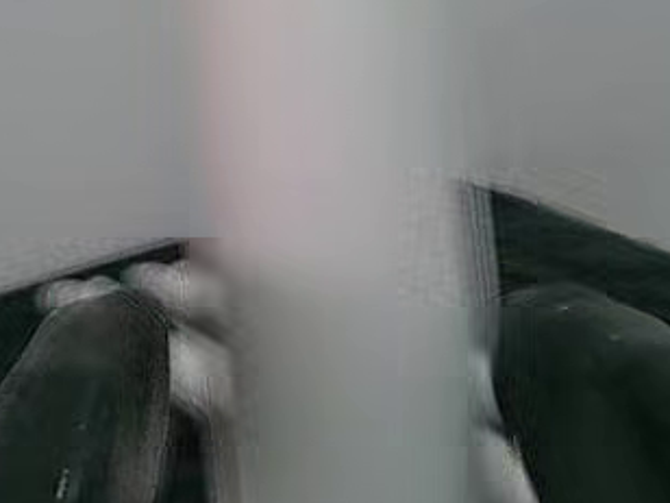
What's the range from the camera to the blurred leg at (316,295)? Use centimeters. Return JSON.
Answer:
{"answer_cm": 9.0}
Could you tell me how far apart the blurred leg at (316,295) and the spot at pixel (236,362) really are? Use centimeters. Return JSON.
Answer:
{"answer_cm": 1.3}
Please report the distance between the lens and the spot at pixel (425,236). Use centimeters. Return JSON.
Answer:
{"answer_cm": 9.5}
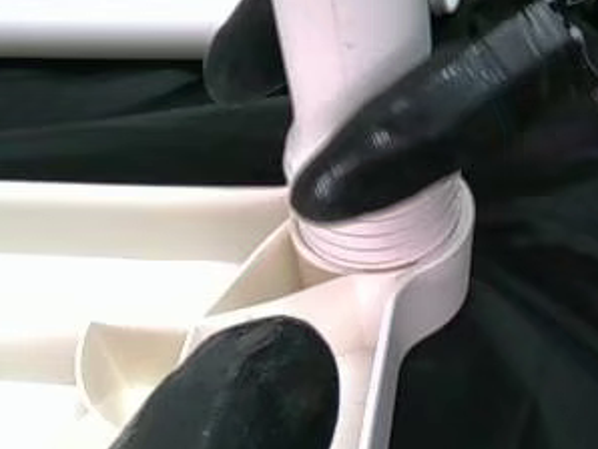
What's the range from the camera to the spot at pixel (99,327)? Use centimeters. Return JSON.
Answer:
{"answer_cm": 23.9}
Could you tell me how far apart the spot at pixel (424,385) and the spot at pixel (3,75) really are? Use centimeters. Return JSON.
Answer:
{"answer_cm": 23.0}
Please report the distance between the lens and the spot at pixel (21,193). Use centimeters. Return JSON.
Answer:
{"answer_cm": 26.9}
